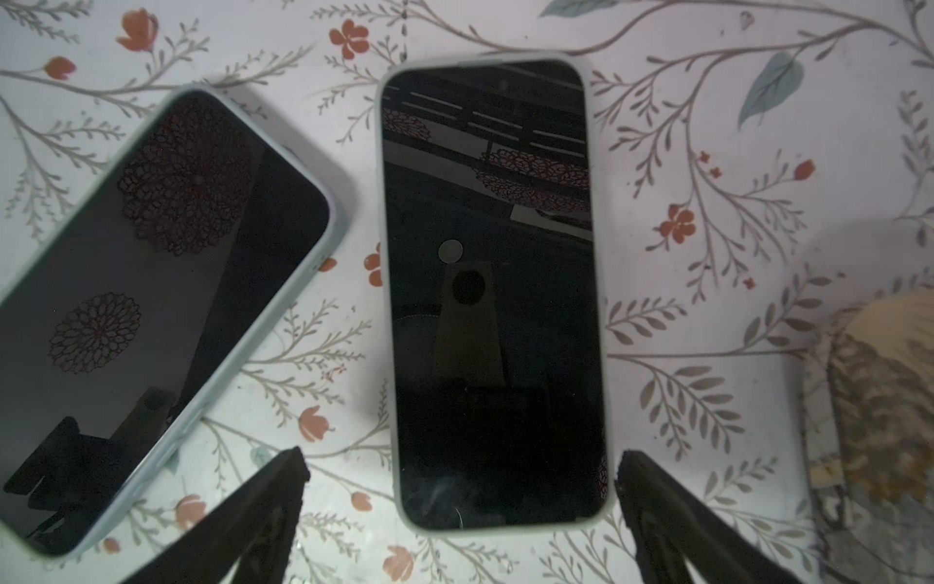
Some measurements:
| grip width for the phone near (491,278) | 7.6cm. |
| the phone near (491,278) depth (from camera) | 11.7cm. |
